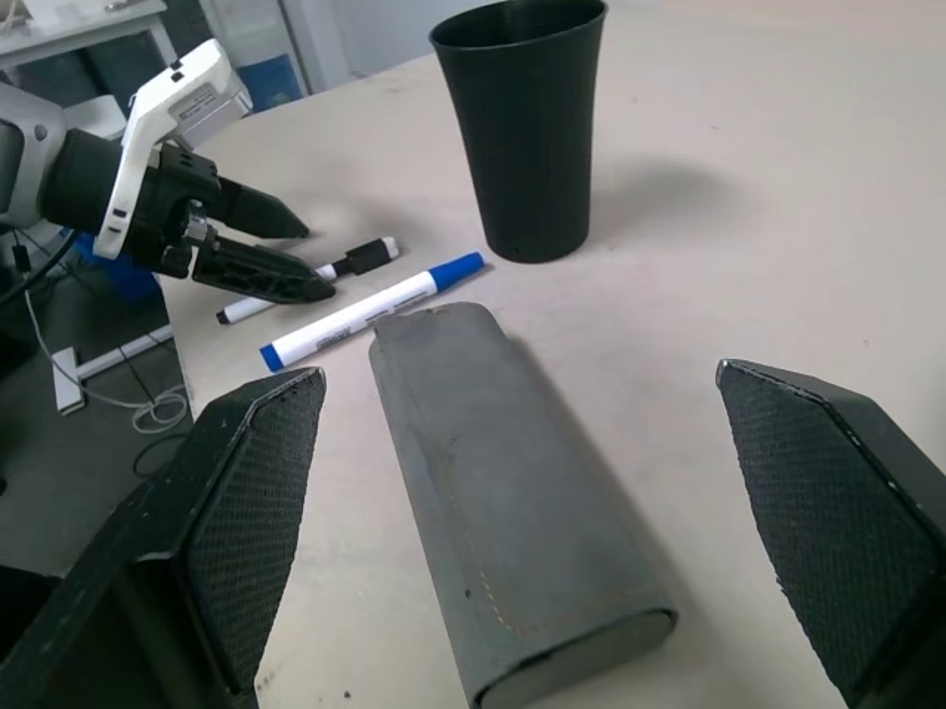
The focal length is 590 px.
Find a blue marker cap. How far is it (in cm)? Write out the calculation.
Position in the image: (448, 273)
Edges: (435, 280), (482, 257)
Size in the image = √((482 - 435)² + (280 - 257)²) = 52 px
Actual size ≈ 3.0 cm
Depth = focal length · actual size / size in the image = 590 · 3.0 / 52 = 34.0 cm
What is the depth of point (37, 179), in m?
0.25
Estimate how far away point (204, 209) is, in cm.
30.0
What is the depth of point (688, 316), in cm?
26.7
